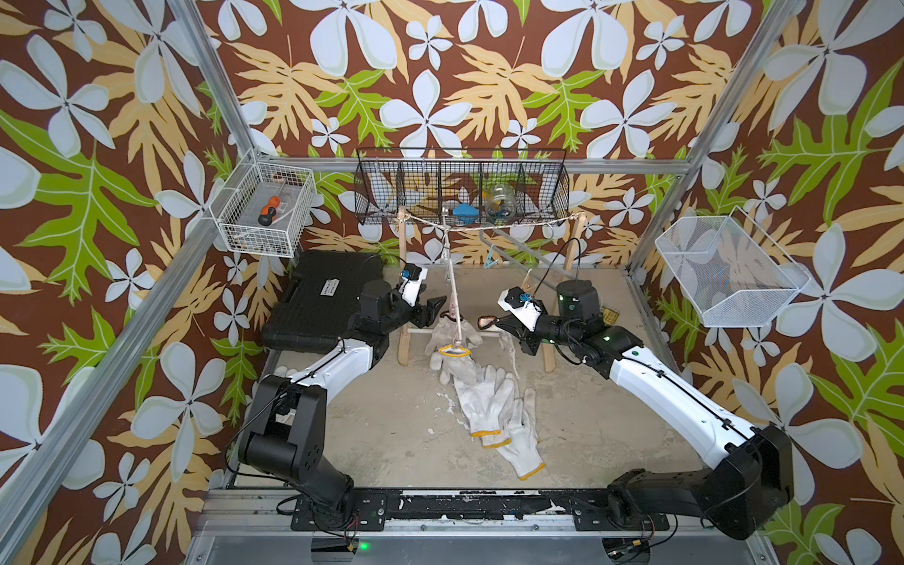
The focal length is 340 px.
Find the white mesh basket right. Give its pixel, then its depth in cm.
(732, 273), 82.7 cm
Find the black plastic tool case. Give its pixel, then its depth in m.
(309, 313), 1.010 m
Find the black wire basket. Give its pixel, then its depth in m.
(442, 185), 0.993 m
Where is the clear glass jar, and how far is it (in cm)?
(502, 206), 99.5 cm
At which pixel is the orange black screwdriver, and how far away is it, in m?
(269, 213), 0.812 m
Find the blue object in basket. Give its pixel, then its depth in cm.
(464, 213), 95.9 cm
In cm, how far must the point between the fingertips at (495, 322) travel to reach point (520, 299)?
13.7
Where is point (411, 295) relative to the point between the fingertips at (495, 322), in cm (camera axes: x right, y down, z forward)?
-18.7, -5.9, 0.7
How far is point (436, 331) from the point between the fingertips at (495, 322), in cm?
20.1
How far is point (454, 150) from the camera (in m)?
0.935
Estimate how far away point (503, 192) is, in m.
0.944
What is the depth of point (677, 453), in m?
0.840
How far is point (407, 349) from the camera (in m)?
1.010
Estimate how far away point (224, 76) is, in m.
0.794
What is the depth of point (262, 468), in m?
0.460
